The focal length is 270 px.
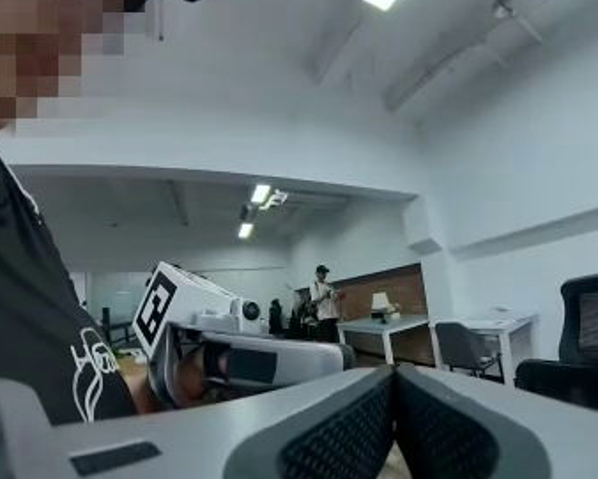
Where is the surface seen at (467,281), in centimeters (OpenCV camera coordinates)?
(163.7, 45.0, 226.6)

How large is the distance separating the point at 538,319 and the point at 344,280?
131.56 inches

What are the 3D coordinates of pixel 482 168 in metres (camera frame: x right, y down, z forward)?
(1.578, -0.647, 1.931)

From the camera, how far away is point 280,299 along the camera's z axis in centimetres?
657.3

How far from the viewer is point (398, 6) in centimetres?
156.1

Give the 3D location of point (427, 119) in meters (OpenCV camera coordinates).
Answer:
(1.366, -1.388, 2.601)

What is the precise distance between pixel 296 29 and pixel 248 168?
1.247m

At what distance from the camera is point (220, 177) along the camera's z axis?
2.186m

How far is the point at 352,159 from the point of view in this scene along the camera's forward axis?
239.9cm

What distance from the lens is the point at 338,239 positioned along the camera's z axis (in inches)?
192.14

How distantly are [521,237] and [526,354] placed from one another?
1.057 meters

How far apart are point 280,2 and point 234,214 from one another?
187.95 inches

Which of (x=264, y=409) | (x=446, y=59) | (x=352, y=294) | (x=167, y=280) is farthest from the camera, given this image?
(x=352, y=294)

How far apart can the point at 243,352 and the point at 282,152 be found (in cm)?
220.3

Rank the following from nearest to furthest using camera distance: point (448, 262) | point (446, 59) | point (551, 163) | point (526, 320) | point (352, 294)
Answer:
1. point (551, 163)
2. point (526, 320)
3. point (446, 59)
4. point (448, 262)
5. point (352, 294)

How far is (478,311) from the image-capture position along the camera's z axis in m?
2.146

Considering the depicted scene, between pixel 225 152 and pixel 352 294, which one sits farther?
pixel 352 294

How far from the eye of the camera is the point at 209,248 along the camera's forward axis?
20.871 ft

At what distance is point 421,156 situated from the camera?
8.795 ft

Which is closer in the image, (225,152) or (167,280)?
(167,280)

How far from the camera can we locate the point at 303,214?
19.785 ft

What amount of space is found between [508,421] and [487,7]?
8.507ft
